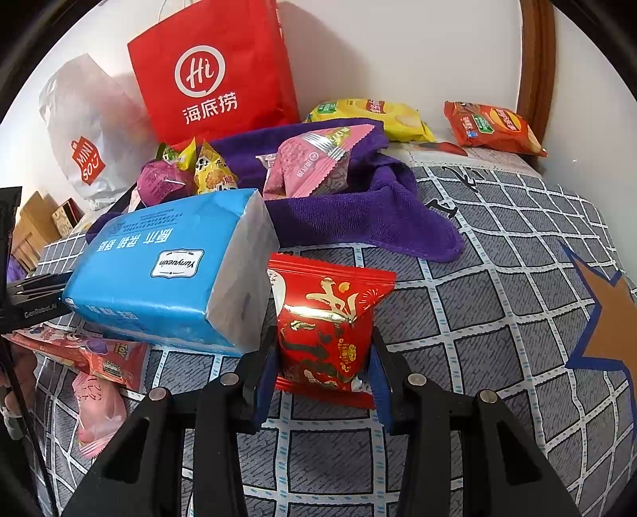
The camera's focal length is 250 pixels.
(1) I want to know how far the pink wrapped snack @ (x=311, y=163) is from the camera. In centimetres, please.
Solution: 15.5 centimetres
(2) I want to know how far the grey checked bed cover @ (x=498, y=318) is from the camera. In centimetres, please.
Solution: 11.3 centimetres
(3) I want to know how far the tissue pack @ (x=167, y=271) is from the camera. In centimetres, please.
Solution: 9.4 centimetres
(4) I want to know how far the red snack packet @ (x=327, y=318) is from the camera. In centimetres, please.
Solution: 9.0 centimetres
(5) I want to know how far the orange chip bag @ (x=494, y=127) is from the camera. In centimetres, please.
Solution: 27.5 centimetres
